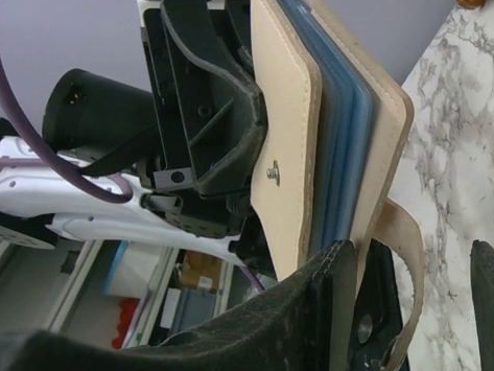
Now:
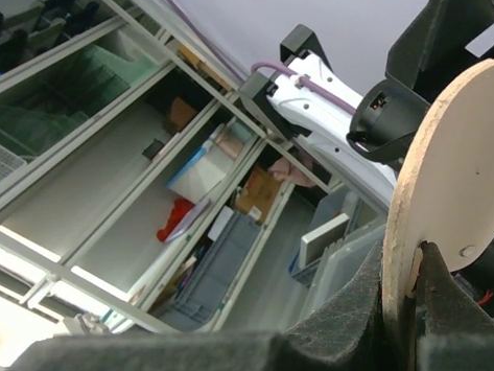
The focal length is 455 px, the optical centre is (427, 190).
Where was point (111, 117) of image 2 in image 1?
[4, 249]
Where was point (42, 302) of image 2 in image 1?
out of view
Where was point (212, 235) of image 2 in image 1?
[165, 323]
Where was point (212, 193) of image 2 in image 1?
[152, 282]
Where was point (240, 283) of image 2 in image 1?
hidden
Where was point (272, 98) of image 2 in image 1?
out of view
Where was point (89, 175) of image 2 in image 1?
[4, 317]
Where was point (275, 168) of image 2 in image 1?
hidden
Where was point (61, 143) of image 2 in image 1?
out of view
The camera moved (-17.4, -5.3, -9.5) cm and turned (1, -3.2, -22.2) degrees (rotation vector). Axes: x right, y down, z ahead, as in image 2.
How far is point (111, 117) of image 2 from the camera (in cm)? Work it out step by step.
Match in image 1: (4, 249)
Lens distortion: too large to triangulate
Depth ≈ 209.1 cm
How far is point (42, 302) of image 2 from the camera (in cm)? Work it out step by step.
Match in image 1: out of view, so can't triangulate
Depth ≈ 181.8 cm
